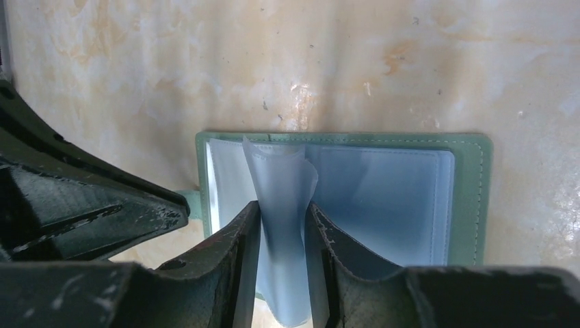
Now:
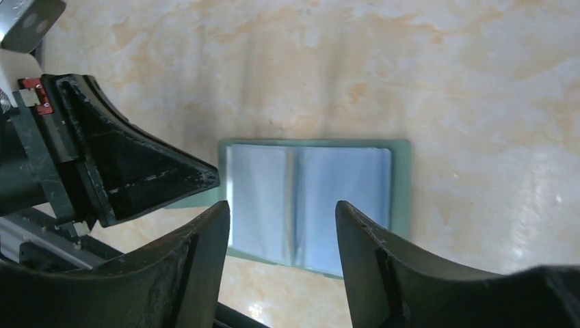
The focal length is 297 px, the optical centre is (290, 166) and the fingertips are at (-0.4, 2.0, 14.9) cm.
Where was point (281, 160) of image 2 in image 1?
[278, 164]
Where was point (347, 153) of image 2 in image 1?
[379, 157]
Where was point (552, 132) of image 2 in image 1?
out of view
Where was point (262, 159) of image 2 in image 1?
[252, 163]
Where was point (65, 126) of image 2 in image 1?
out of view
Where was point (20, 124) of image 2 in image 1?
out of view
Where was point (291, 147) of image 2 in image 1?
[292, 145]
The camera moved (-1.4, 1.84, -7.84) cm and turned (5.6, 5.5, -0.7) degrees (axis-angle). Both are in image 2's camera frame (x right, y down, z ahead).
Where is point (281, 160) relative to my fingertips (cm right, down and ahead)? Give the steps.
In image 1: (278, 164)
Lens distortion: small
With the camera's turn undone = (278, 164) rotated by (-5.6, -5.5, 0.7) degrees = (249, 193)
Disparity in y = 193 - 160 = 33 px
Pixels from centre = 193 - 166 = 27 px
Depth = (focal length * move down - pixels from centre * move ahead) / disparity = (297 * 1.84 - 27 * (-7.84)) / 33 = (546.48 - (-211.68)) / 33 = 758.16 / 33 = 23.0 cm
Right of the camera = (x - centre x) * depth / focal length = (281 - 290) * 23.0 / 297 = -0.7 cm
Down from the camera = (y - centre y) * depth / focal length = (160 - 166) * 23.0 / 297 = -0.5 cm
Offset = (right, down, depth) - fingertips = (-0.7, -0.5, 23.0) - (-0.4, 2.0, 14.9) = (-0.3, -2.5, 8.1) cm
Would the fingertips close on that exact spot? no
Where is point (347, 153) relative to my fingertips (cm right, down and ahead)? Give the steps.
In image 1: (379, 157)
Lens distortion: small
With the camera's turn undone = (379, 157) rotated by (-5.6, -5.5, 0.7) degrees = (349, 187)
Disparity in y = 187 - 153 = 34 px
Pixels from centre = 187 - 166 = 21 px
Depth = (focal length * move down - pixels from centre * move ahead) / disparity = (297 * 1.84 - 21 * (-7.84)) / 34 = (546.48 - (-164.64)) / 34 = 711.12 / 34 = 20.9 cm
Right of the camera = (x - centre x) * depth / focal length = (347 - 290) * 20.9 / 297 = 4.0 cm
Down from the camera = (y - centre y) * depth / focal length = (153 - 166) * 20.9 / 297 = -0.9 cm
Offset = (right, down, depth) - fingertips = (4.0, -0.9, 20.9) - (-0.4, 2.0, 14.9) = (4.4, -2.9, 6.0) cm
Would the fingertips close on that exact spot? no
